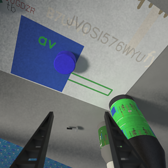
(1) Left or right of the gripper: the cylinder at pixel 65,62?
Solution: To bring the tool in line with the cylinder at pixel 65,62, nudge it left.
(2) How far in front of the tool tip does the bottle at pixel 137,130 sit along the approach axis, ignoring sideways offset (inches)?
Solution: Along where the gripper points, the separation between its tips and the bottle at pixel 137,130 is 0.9 inches.
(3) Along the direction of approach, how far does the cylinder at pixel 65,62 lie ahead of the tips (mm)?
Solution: Only counting the approach direction, the cylinder at pixel 65,62 is forward of the fingertip plane by 97 millimeters.
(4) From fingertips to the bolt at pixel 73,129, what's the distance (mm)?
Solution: Measured from the fingertips, the bolt at pixel 73,129 is 208 millimeters away.
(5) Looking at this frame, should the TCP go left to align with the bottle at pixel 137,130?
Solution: no
